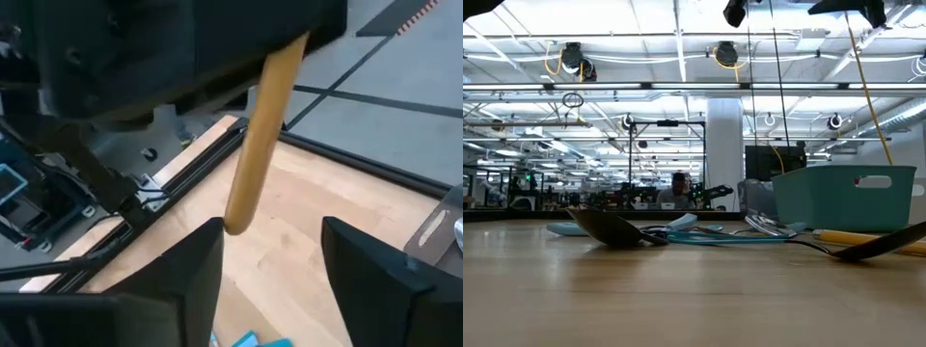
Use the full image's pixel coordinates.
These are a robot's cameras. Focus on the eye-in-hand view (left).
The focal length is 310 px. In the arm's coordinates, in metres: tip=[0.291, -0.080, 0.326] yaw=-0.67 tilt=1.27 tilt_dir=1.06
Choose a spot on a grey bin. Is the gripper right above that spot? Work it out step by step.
Grey bin: pixel (458, 208)
Spot straight below the gripper: (271, 229)
Gap right in the image ~ 0.144 m
Gap up in the image ~ 0.202 m
Image right, in the arm's axes = (cos(yaw), sin(yaw)) = (cos(-0.67), sin(-0.67)) = (0.784, -0.621)
Image up, in the arm's axes = (-sin(yaw), cos(yaw)) = (0.621, 0.784)
Move = gap right * image right + gap up * image up = 0.144 * (0.784, -0.621) + 0.202 * (0.621, 0.784) = (0.238, 0.069) m
New position = tip + move = (0.291, -0.080) + (0.238, 0.069) = (0.529, -0.011) m
Length of the move = sqrt(0.238**2 + 0.069**2) = 0.248 m
Lined up (within 0.02 m)? 0.248 >= 0.02, so no
